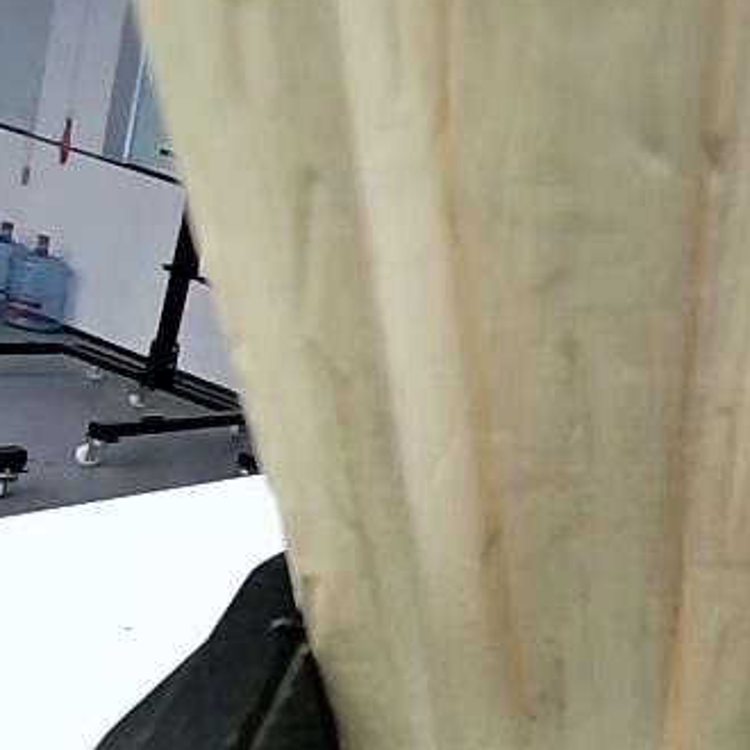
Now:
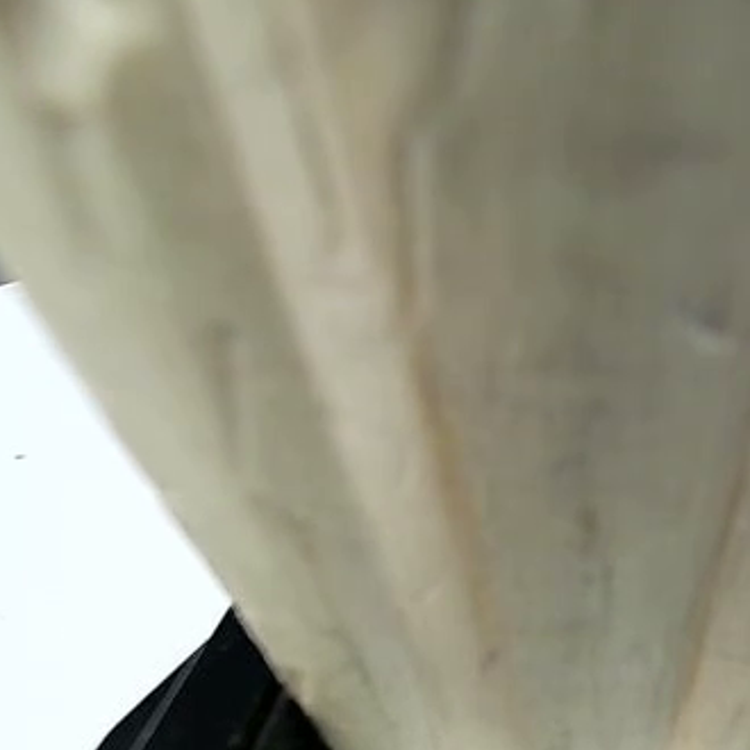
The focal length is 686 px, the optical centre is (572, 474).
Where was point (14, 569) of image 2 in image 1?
hidden
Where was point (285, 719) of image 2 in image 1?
on the gripper
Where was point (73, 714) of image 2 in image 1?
out of view
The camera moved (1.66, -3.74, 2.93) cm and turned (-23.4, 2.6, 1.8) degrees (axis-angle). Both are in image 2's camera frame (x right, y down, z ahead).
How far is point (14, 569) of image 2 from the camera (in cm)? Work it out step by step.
Match in image 1: hidden, so can't triangulate
Depth by eye ≈ 25.1 cm
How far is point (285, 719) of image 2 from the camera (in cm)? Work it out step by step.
Match in image 1: it moves with the camera, so can't triangulate
Depth by eye ≈ 5.7 cm
